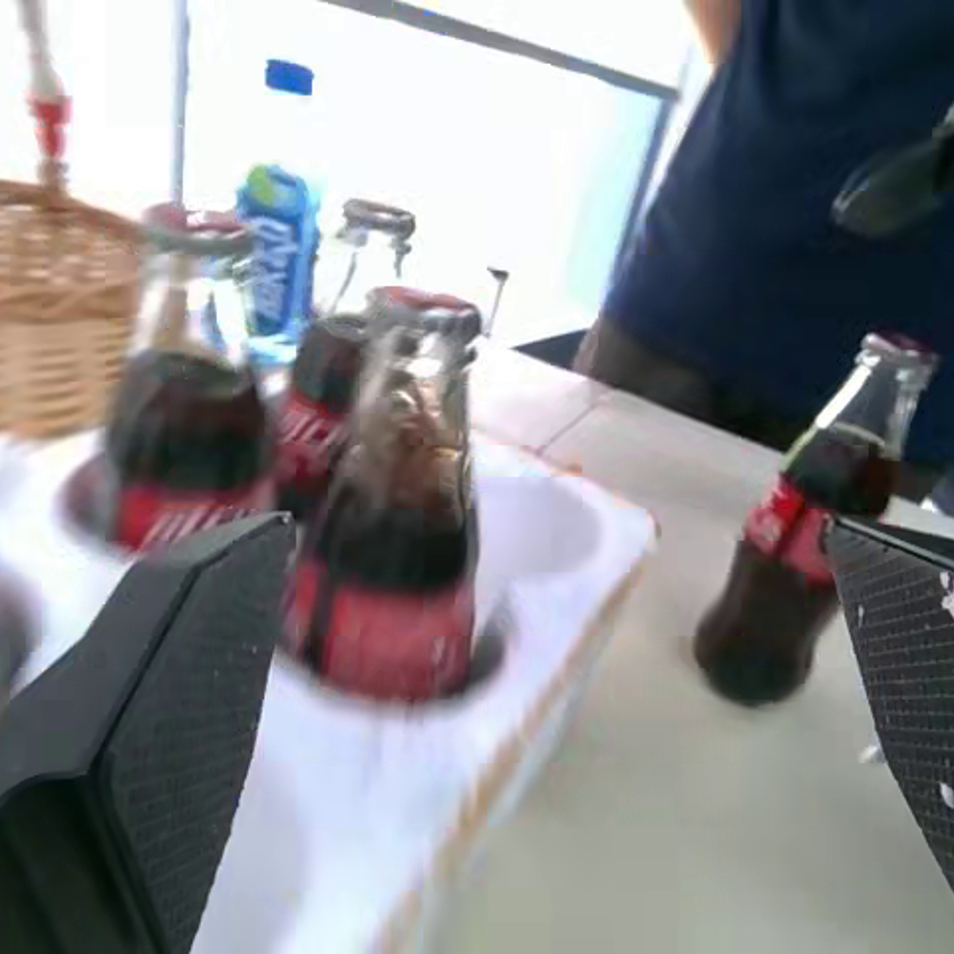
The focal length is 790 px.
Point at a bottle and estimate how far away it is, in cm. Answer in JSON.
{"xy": [754, 640], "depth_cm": 35.6}
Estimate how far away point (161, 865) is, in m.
0.064
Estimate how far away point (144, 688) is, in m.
0.062
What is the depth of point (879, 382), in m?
0.316
